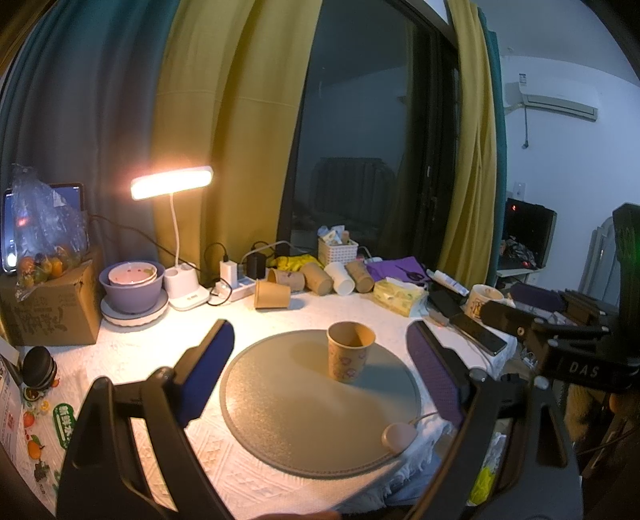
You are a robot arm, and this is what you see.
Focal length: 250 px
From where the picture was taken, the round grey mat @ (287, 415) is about twenty-nine centimetres away.
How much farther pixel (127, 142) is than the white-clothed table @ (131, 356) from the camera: five centimetres.
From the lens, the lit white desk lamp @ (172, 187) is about thirty-six centimetres away.
